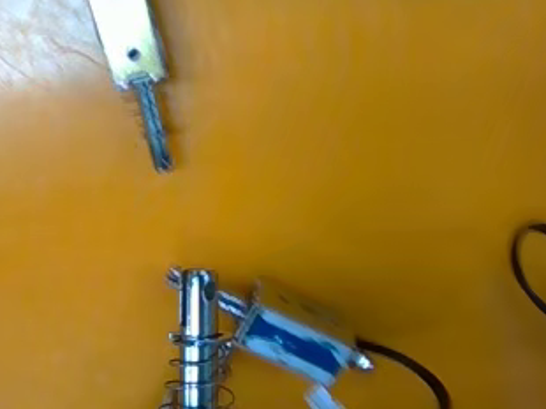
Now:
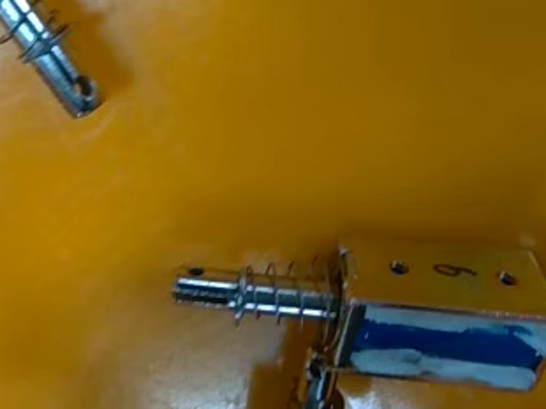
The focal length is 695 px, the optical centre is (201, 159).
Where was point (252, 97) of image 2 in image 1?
[239, 194]
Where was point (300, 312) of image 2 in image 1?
[226, 308]
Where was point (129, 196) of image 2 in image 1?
[160, 223]
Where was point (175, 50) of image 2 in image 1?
[211, 159]
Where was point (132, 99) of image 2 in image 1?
[182, 175]
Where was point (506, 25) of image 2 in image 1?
[366, 200]
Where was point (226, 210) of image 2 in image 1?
[206, 247]
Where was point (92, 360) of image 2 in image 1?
[100, 310]
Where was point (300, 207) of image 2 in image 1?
[243, 258]
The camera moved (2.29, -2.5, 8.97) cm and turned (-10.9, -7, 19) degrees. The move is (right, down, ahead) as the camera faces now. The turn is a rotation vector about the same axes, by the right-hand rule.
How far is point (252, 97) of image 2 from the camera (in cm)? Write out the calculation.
Match in image 1: (239, 194)
Lens distortion: small
Without the rotation = (239, 194) rotated by (10.9, 7, -19) degrees = (312, 34)
Shift in y = 34 - 97 = -63 px
Pixels from centre = 34 - 159 = -125 px
Depth = (focal length * move down - pixels from centre * move ahead) / shift = (695 * (-2.5) - (-125) * 8.97) / (-63) = (-1737.5 - (-1121.25)) / (-63) = -616.25 / (-63) = 9.8 cm
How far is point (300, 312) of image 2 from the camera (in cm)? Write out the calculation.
Match in image 1: (226, 308)
Lens distortion: small
Without the rotation = (226, 308) rotated by (10.9, 7, -19) degrees = (335, 147)
Shift in y = 147 - 312 = -165 px
Pixels from centre = 147 - 159 = -12 px
Depth = (focal length * move down - pixels from centre * move ahead) / shift = (695 * (-2.5) - (-12) * 8.97) / (-165) = (-1737.5 - (-107.64)) / (-165) = -1629.86 / (-165) = 9.9 cm
